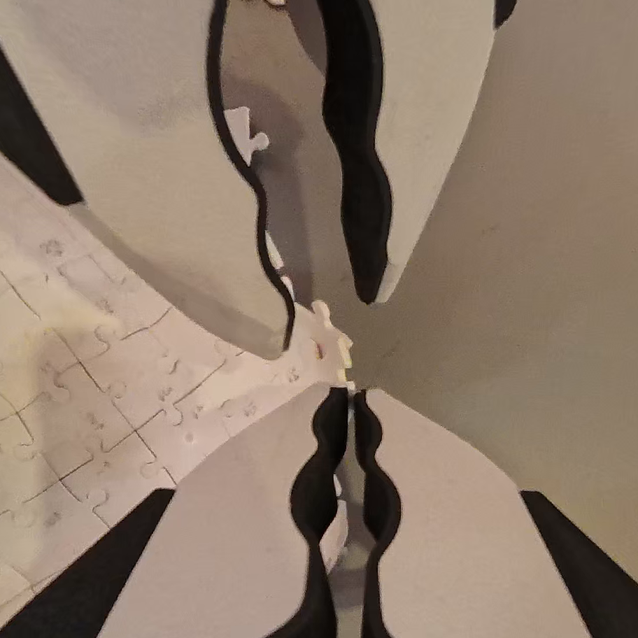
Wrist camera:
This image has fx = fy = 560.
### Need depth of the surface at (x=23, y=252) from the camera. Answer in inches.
6.5 in

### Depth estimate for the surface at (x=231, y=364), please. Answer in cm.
18.5 cm

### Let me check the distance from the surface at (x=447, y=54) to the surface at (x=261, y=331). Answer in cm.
5.5 cm

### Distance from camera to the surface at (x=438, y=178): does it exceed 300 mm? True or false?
False

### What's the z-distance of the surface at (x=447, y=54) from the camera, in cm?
9.8 cm

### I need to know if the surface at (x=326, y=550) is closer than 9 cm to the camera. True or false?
False

